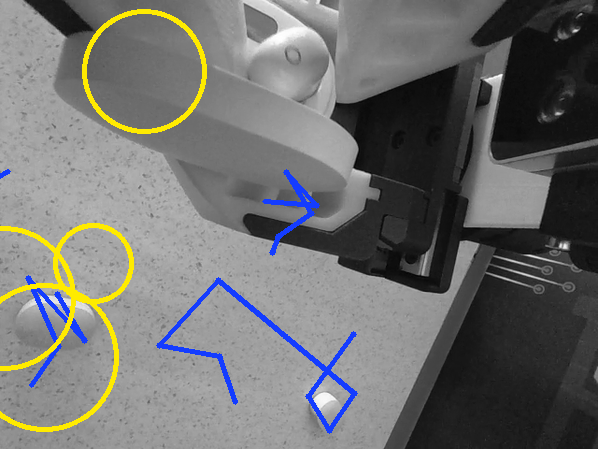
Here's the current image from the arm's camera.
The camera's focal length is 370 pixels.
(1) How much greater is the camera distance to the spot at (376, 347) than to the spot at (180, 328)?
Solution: ~0.171 m
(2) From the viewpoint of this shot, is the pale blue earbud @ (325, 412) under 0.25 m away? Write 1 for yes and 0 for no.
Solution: 0
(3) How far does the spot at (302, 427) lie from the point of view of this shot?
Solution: ~0.510 m
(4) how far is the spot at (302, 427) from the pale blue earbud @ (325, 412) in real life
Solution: ~0.046 m
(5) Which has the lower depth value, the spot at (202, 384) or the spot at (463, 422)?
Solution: the spot at (202, 384)
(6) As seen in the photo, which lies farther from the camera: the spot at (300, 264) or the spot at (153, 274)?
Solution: the spot at (300, 264)
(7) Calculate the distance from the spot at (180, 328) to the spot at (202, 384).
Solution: ~0.078 m
